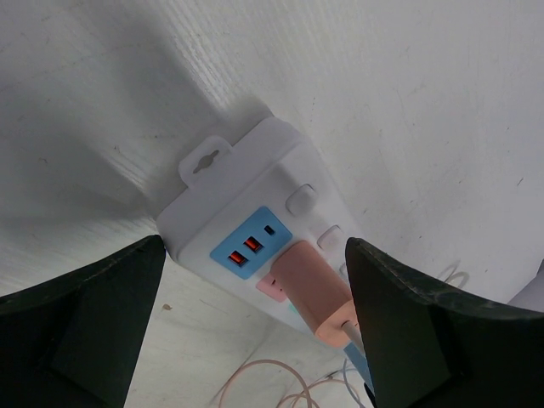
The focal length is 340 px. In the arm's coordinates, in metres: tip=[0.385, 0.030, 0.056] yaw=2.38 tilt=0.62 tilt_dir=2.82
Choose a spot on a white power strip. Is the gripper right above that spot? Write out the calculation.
White power strip: pixel (261, 195)
Where the gripper would land: (249, 239)
Gap right in the image ≈ 0.006 m
Gap up in the image ≈ 0.022 m
Image right, in the arm's axes = (cos(yaw), sin(yaw)) = (cos(2.38), sin(2.38)) = (-0.724, 0.690)
Image up, in the arm's axes = (-sin(yaw), cos(yaw)) = (-0.690, -0.724)
Move = gap right × image right + gap up × image up = 0.006 × (-0.724, 0.690) + 0.022 × (-0.690, -0.724) = (-0.020, -0.012) m
Target = tip + move = (0.385, 0.030) + (-0.020, -0.012) = (0.365, 0.018) m
Length of the move = √((-0.020)² + (-0.012)²) = 0.023 m
Lined up (within 0.02 m)? 0.023 ≥ 0.02, so no
